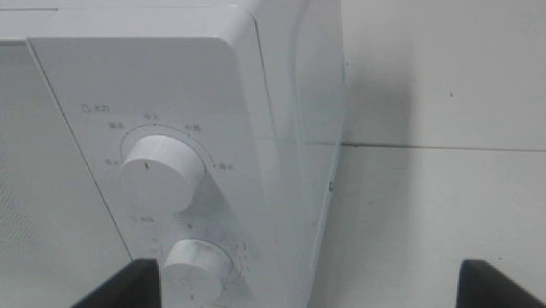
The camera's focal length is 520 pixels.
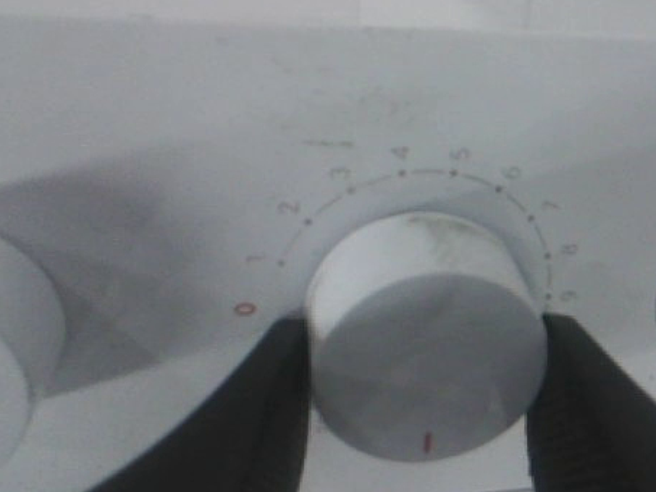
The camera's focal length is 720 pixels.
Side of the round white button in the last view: right.
